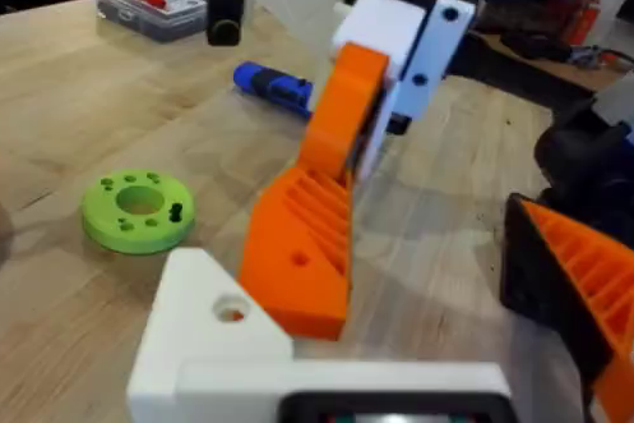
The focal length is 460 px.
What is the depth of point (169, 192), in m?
0.399
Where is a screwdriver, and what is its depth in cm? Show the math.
Location: (273, 87)
Endpoints: (267, 102), (280, 72)
Size in pixels = √((280 - 267)² + (102 - 72)²) = 33 px
Actual size ≈ 4.1 cm
Depth = focal length × actual size / size in pixels = 460 × 4.1 / 33 = 57.2 cm
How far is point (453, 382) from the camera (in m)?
0.083
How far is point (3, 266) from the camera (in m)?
0.325
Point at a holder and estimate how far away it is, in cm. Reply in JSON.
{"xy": [221, 323], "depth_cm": 10.5}
